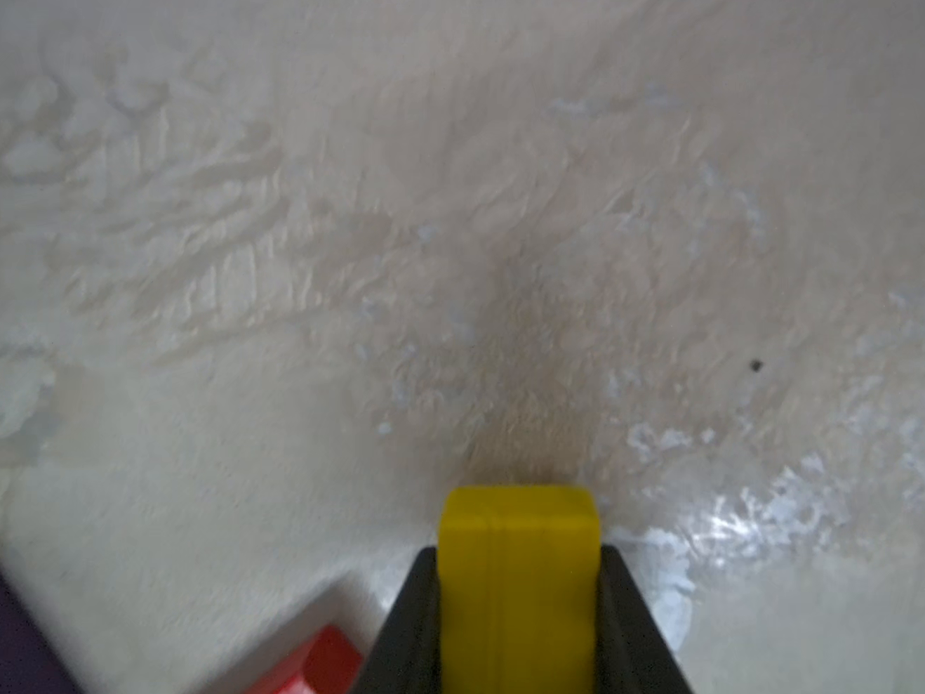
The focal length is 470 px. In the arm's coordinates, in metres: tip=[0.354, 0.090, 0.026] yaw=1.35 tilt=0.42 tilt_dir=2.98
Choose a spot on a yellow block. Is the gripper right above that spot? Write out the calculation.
Yellow block: at (518, 588)
Where the gripper would land: (526, 583)
Gap right in the picture: about -0.001 m
Gap up in the picture: about 0.006 m
Picture right, in the arm's axes = (cos(yaw), sin(yaw)) = (cos(1.35), sin(1.35)) = (0.219, 0.976)
Picture up, in the arm's axes = (-sin(yaw), cos(yaw)) = (-0.976, 0.219)
Move = gap right * picture right + gap up * picture up = -0.001 * (0.219, 0.976) + 0.006 * (-0.976, 0.219) = (-0.006, 0.000) m
Goal = tip + move = (0.354, 0.090) + (-0.006, 0.000) = (0.348, 0.090) m
Length of the move = sqrt((-0.006)^2 + 0.000^2) = 0.006 m
Lined up (within 0.02 m)? 0.006 < 0.02, so yes
